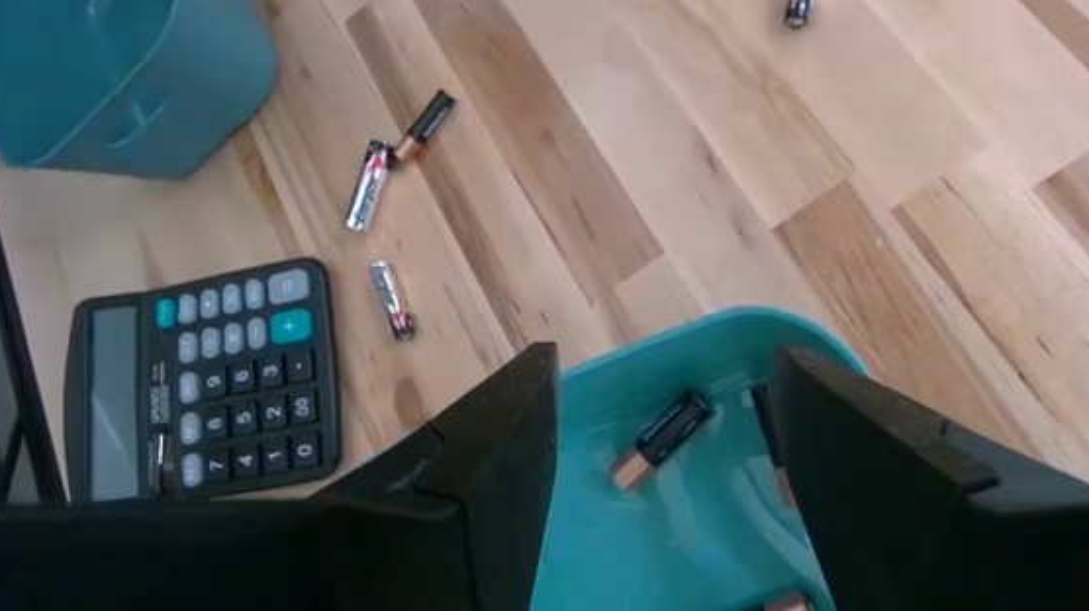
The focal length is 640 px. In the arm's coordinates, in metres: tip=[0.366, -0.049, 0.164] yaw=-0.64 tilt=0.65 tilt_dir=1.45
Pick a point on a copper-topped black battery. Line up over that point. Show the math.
Copper-topped black battery: pixel (682, 418)
Where the gripper would land: (783, 378)
Gap right in the image ≈ -0.041 m
Gap up in the image ≈ -0.017 m
Image right, in the arm's axes = (cos(yaw), sin(yaw)) = (cos(-0.64), sin(-0.64)) = (0.802, -0.597)
Image up, in the arm's axes = (-sin(yaw), cos(yaw)) = (0.597, 0.802)
Move = gap right × image right + gap up × image up = -0.041 × (0.802, -0.597) + (-0.017) × (0.597, 0.802) = (-0.043, 0.011) m
Target = tip + move = (0.366, -0.049) + (-0.043, 0.011) = (0.323, -0.038) m
Distance to move = √((-0.043)² + 0.011²) = 0.044 m
Lined up before moving (within 0.02 m)? 0.044 ≥ 0.02, so no
